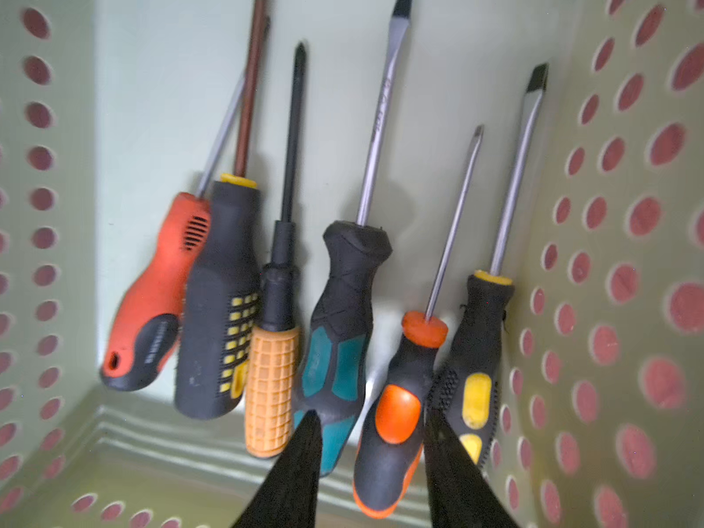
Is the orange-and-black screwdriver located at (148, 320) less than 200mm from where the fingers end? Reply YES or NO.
YES
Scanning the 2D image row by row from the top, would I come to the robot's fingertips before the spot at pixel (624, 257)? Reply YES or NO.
NO
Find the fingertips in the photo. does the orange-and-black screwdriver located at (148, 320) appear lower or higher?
higher
